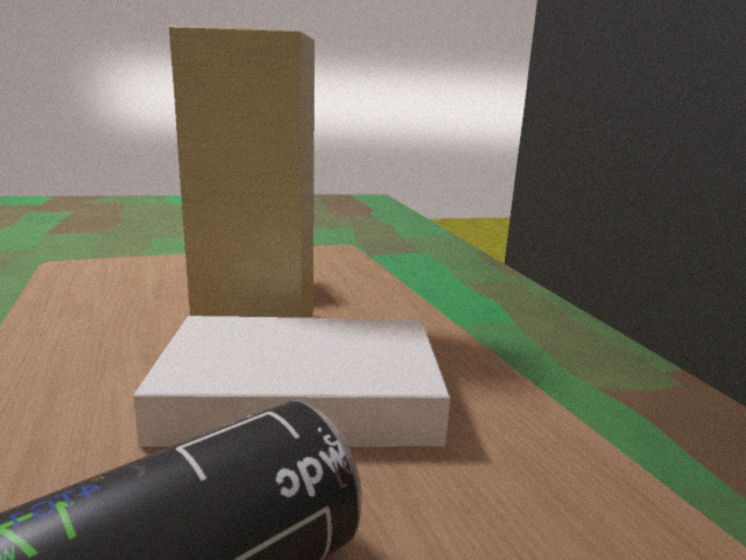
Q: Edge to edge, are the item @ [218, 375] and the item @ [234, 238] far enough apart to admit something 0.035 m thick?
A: No.
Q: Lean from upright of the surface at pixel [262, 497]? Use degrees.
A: 44 degrees.
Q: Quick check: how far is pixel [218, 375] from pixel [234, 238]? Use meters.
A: 0.110 m.
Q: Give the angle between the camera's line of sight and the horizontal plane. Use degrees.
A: 19 degrees.
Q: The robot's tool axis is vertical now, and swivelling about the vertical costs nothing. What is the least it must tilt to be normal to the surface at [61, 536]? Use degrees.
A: 16 degrees.
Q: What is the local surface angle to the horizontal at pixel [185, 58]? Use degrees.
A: 90 degrees.
